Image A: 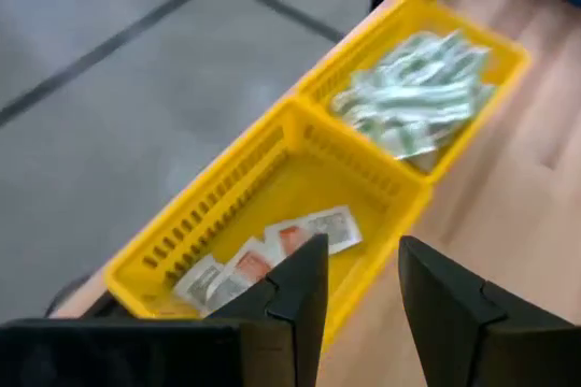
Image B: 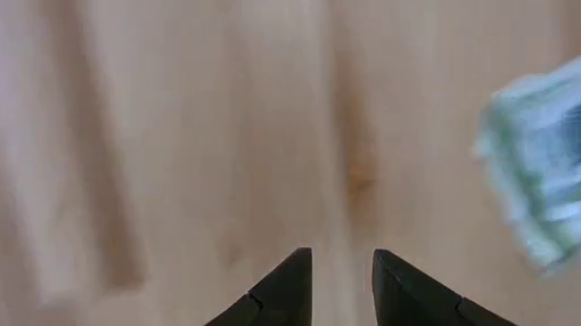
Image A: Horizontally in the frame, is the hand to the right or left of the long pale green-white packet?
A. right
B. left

B. left

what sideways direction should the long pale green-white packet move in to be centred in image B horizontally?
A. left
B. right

A. left

